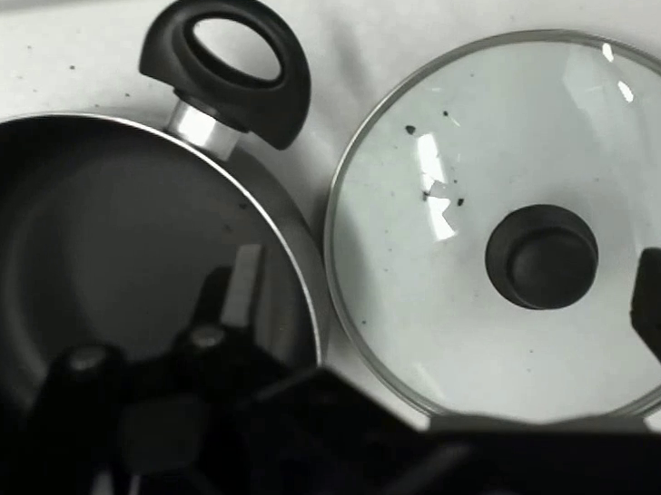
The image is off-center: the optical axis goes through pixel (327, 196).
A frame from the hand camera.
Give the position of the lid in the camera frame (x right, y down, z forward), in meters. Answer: 0.131, -0.022, 0.395
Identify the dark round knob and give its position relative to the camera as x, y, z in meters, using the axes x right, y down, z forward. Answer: 0.115, 0.026, 0.353
